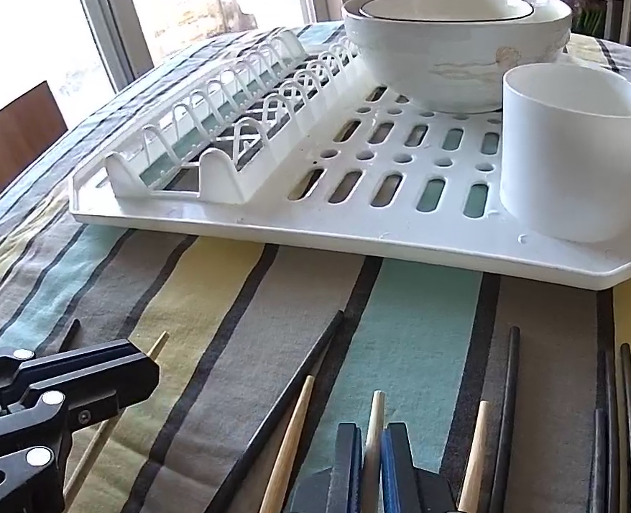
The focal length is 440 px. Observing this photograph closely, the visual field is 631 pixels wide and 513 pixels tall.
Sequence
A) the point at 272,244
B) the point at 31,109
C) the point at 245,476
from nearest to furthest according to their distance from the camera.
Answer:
the point at 245,476, the point at 272,244, the point at 31,109

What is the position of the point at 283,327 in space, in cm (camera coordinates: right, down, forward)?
(-1.3, 2.9, 18.0)

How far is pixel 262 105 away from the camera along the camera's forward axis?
1.132 feet

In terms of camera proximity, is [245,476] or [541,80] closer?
[245,476]

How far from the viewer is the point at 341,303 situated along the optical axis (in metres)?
0.183

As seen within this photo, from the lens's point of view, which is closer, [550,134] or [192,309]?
[550,134]

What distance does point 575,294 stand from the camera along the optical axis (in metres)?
0.163

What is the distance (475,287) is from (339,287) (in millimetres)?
58

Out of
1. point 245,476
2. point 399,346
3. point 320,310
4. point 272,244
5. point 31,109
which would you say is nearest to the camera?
point 245,476

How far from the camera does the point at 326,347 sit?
168 mm

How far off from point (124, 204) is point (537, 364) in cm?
24.7

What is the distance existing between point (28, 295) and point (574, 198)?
0.306 metres

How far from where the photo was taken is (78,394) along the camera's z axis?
12.5cm

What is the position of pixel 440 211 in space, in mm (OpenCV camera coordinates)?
(57, -22, 200)

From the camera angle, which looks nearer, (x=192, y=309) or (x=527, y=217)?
(x=527, y=217)

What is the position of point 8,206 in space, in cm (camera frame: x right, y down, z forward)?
(-30.3, -6.2, 35.9)

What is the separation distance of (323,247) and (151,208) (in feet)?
0.395

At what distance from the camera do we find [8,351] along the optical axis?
13.4 cm

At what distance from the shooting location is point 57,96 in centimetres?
101.7

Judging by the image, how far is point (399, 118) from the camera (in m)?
0.285

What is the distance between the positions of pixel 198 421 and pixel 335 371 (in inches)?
2.21

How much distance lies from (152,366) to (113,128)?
0.351 meters

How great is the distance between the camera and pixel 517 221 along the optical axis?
0.184 m
